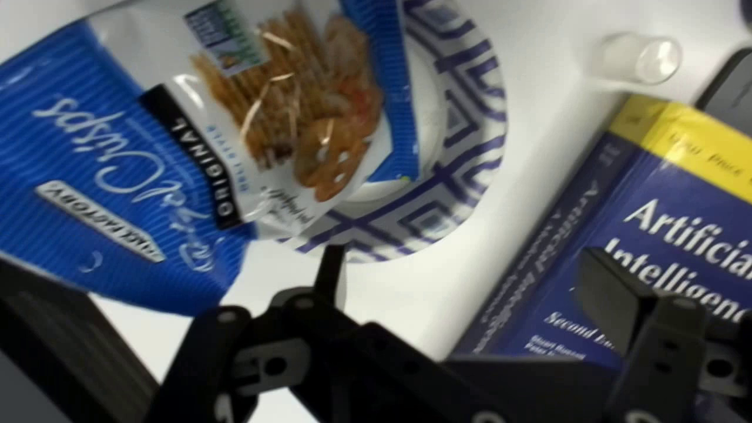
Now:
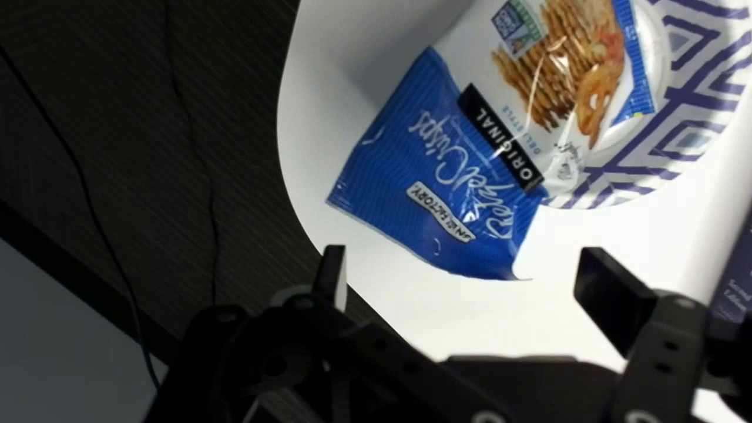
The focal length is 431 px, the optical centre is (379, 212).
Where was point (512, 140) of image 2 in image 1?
[222, 165]
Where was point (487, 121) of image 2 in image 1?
[188, 135]
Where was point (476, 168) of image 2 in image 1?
[176, 183]
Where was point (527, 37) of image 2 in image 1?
[242, 55]
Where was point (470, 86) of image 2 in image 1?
[159, 86]
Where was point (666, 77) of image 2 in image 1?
[438, 151]
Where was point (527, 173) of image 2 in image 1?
[227, 208]
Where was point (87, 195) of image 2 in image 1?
out of view
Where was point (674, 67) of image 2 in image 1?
[446, 144]
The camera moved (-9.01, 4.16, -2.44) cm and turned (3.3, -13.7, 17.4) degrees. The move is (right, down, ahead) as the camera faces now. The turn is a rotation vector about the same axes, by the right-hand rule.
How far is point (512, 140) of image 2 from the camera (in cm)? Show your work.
In image 1: (222, 165)
Lens distortion: small
Without the rotation = (222, 165) rotated by (-3.3, 13.7, -17.4) degrees = (327, 223)
Parallax in x = 327 − 512 = -185 px
Pixels from centre = 327 − 379 = -52 px
Depth = (focal length × move right − pixels from centre × move ahead) ÷ parallax = (431 × (-9.01) − (-52) × (-2.44)) ÷ (-185) = (-3883.31 − 126.88) ÷ (-185) = -4010.19 ÷ (-185) = 21.7 cm
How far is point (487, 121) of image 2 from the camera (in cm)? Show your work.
In image 1: (188, 135)
Lens distortion: small
Without the rotation = (188, 135) rotated by (-3.3, 13.7, -17.4) degrees = (292, 206)
Parallax in x = 292 − 487 = -195 px
Pixels from centre = 292 − 379 = -87 px
Depth = (focal length × move right − pixels from centre × move ahead) ÷ parallax = (431 × (-9.01) − (-87) × (-2.44)) ÷ (-195) = (-3883.31 − 212.28) ÷ (-195) = -4095.59 ÷ (-195) = 21.0 cm
